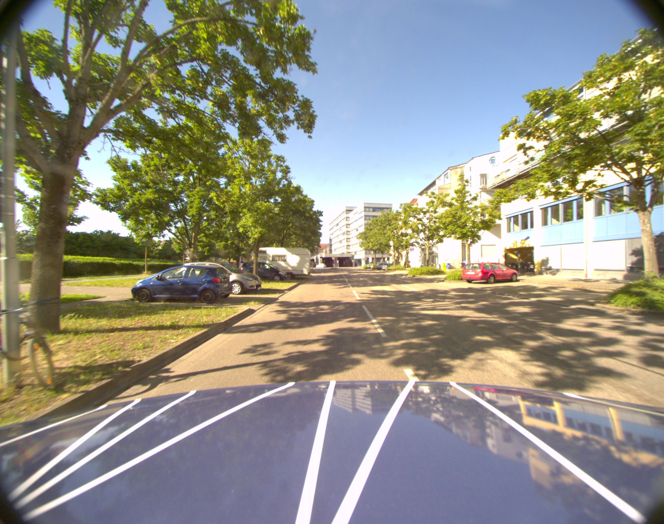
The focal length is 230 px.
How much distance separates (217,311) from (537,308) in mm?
11248

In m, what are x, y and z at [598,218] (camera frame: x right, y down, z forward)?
(17.92, -3.09, 15.76)

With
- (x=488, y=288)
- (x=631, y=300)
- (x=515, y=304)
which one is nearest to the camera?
(x=631, y=300)

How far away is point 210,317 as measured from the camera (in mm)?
6967

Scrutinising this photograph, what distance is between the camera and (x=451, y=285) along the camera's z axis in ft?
53.5

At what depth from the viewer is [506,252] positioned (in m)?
24.2

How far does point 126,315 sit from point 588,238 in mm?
25727

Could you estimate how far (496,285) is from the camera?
49.8 feet

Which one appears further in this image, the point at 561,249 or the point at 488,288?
the point at 561,249

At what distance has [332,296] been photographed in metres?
11.6

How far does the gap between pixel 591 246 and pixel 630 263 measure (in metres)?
2.40

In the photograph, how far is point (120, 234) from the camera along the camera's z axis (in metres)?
49.9

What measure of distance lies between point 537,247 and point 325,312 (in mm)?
21988

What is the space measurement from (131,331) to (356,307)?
655 centimetres

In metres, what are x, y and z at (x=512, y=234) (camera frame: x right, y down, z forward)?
(17.96, -2.99, 23.38)

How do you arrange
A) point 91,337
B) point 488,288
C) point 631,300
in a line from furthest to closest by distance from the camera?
point 488,288 > point 631,300 > point 91,337

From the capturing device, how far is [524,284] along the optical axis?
1519cm

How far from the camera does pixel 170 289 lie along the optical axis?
8645 mm

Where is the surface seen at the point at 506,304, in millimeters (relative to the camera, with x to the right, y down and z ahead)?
(6753, 1567, 9084)

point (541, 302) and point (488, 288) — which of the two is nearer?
point (541, 302)

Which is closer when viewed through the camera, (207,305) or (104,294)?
(207,305)

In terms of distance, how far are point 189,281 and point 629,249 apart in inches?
942

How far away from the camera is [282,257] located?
2166cm
